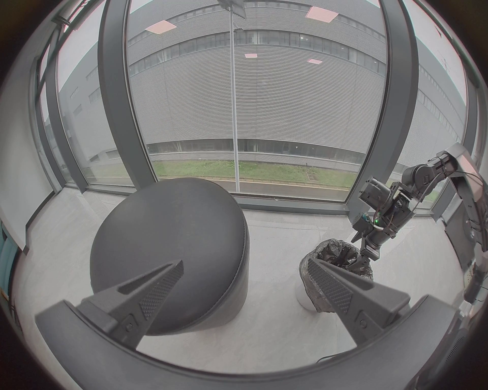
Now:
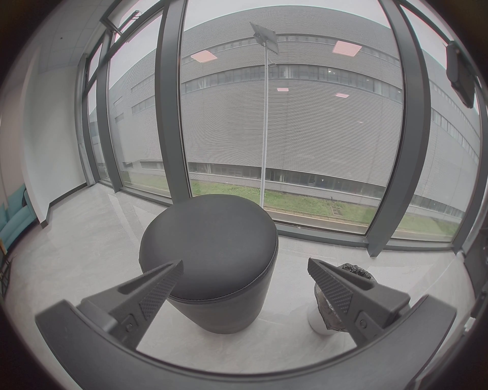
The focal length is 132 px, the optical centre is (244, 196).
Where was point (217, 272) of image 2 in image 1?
[169, 295]
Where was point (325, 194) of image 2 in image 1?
[300, 160]
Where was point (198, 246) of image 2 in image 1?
[144, 259]
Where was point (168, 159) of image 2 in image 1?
[123, 148]
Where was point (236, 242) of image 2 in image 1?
[189, 249]
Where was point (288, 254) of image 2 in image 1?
[268, 230]
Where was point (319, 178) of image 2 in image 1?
[293, 145]
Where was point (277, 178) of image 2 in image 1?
[251, 148]
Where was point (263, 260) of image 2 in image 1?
[227, 271]
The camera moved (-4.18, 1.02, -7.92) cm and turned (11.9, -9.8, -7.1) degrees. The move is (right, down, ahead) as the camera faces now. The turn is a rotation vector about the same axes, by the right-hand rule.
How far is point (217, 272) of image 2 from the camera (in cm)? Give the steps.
Same point in image 1: (169, 295)
Lens distortion: too large to triangulate
Estimated depth ~ 18.6 cm
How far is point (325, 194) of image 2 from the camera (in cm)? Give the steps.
Same point in image 1: (300, 160)
Lens distortion: too large to triangulate
Estimated depth ~ 70.7 cm
